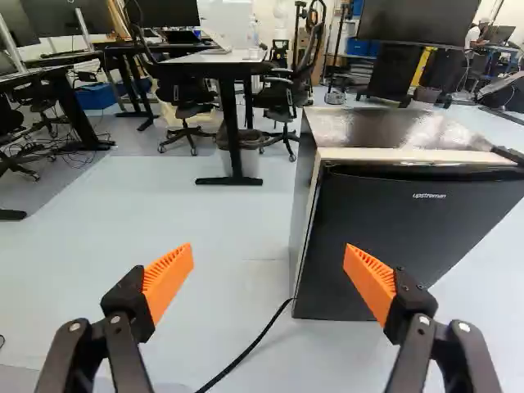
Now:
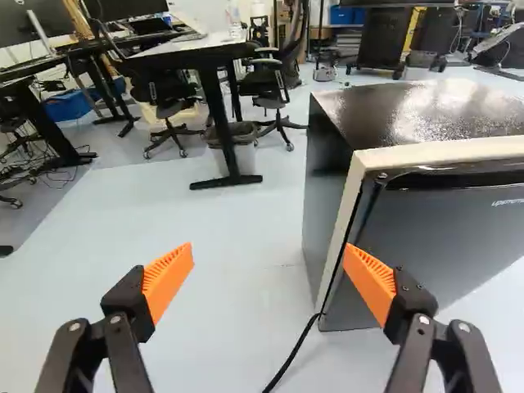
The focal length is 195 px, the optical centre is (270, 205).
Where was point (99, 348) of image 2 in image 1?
on the gripper
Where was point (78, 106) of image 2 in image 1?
[105, 97]
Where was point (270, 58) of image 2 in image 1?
[284, 78]
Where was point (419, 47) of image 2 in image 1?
[428, 84]
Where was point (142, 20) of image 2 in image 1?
[175, 30]
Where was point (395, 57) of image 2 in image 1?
[402, 90]
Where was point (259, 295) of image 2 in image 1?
[243, 281]
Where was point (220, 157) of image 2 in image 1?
[227, 158]
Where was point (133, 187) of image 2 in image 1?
[144, 175]
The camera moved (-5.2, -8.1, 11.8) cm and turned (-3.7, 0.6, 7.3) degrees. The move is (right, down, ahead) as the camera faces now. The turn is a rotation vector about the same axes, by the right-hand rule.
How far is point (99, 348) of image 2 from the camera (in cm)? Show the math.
Match in image 1: it moves with the camera, so can't triangulate
Depth ~ 10.0 cm
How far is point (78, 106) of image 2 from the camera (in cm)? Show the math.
Match in image 1: (105, 97)
Lens distortion: too large to triangulate
Depth ~ 324.1 cm
